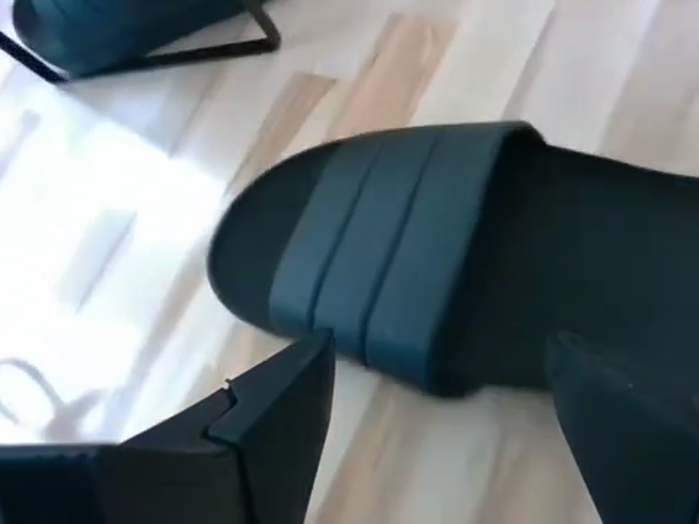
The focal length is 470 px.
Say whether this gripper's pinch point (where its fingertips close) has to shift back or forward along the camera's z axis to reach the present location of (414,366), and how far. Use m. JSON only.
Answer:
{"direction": "forward", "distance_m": 0.051}

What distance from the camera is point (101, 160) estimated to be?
0.31 m

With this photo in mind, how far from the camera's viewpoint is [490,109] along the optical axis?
226 mm

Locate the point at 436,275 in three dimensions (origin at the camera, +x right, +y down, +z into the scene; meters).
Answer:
(0.028, 0.004, 0.149)

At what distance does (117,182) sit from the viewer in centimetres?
30.4

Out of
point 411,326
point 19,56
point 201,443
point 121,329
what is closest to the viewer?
point 201,443

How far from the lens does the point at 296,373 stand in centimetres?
8.0

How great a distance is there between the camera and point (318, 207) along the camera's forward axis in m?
0.18

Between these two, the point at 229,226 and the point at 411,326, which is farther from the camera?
the point at 229,226

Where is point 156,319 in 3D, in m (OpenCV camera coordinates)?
(-0.104, 0.032, 0.269)

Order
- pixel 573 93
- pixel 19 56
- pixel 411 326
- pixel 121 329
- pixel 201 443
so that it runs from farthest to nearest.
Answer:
pixel 19 56 → pixel 121 329 → pixel 573 93 → pixel 411 326 → pixel 201 443

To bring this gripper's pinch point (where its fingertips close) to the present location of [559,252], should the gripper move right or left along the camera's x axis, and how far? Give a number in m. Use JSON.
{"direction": "right", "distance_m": 0.056}

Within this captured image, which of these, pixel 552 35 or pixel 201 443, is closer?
pixel 201 443

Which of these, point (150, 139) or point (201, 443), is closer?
point (201, 443)

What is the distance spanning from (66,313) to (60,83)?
0.544 feet

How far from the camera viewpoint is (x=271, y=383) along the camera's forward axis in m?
0.08

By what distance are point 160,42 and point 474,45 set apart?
0.21 metres

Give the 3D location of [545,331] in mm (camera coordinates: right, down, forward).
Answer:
(71, 25, 165)

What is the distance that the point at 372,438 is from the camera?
20.8cm

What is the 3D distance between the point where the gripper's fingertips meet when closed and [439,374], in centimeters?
6.0

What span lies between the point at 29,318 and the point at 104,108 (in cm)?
14.0

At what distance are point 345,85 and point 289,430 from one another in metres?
0.22

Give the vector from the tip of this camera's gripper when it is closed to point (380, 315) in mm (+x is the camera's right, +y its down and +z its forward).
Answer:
(-11, -2, 54)

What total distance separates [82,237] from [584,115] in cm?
29.2

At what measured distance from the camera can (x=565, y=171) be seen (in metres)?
0.18

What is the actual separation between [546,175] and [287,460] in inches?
5.82

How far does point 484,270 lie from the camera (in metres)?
0.17
